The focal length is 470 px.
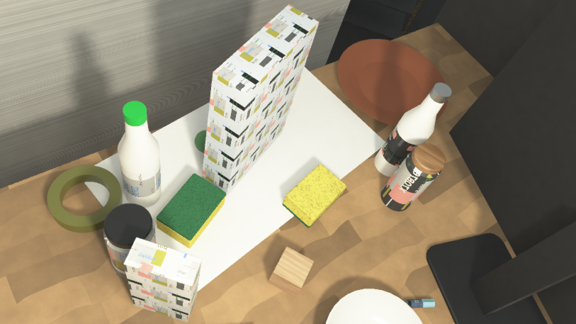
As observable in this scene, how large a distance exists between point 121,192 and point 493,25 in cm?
91.1

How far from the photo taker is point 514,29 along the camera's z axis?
1.073 m

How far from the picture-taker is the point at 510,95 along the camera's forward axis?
28.49 inches

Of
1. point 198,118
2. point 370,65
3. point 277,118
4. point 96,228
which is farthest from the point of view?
point 370,65

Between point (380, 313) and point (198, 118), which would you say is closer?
point (380, 313)

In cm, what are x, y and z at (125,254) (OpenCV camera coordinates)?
(-21.8, 12.4, 62.4)

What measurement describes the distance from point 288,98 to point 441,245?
38.9cm

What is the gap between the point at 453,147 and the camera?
3.330 ft

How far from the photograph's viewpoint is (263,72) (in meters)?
0.626

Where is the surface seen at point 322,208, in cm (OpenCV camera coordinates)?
(6.1, 8.1, 82.3)

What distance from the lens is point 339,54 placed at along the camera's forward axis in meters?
2.312

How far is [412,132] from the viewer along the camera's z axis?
82.2 centimetres

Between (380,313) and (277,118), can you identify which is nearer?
(380,313)

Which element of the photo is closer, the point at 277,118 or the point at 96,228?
the point at 96,228

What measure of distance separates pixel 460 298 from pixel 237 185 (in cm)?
43.8

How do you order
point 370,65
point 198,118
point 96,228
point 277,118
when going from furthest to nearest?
point 370,65
point 198,118
point 277,118
point 96,228

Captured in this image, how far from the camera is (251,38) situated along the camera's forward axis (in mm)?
655

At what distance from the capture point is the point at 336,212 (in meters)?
0.870

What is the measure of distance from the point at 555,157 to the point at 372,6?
206.4 cm

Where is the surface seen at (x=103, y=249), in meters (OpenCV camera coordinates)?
(-0.294, 0.139, 0.745)

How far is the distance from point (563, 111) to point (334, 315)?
0.439 m

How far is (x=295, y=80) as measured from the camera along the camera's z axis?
782 millimetres

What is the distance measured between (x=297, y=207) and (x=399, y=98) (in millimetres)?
397
